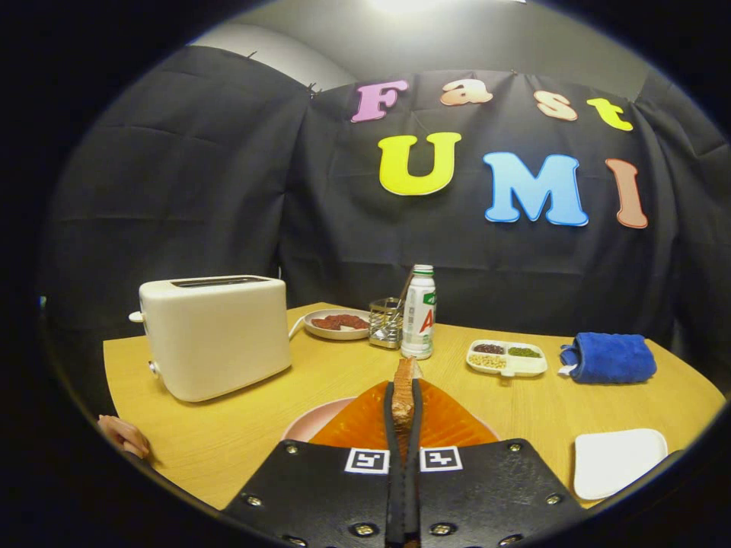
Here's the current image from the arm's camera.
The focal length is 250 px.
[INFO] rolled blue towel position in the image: (x=608, y=357)
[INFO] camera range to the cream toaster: 114 mm
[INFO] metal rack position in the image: (x=386, y=323)
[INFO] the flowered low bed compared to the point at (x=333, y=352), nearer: not found
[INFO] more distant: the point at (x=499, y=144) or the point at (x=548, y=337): the point at (x=499, y=144)
